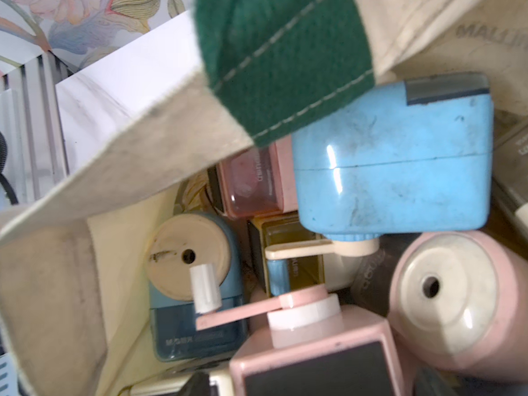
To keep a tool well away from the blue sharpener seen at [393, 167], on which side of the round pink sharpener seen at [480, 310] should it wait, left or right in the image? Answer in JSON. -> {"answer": "right"}
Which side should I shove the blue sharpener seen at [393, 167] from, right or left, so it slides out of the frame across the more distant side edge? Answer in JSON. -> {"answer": "right"}
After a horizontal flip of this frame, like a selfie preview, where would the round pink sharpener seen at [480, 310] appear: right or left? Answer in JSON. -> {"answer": "left"}
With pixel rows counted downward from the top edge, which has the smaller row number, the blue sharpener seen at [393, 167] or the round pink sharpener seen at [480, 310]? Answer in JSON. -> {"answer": "the blue sharpener"}
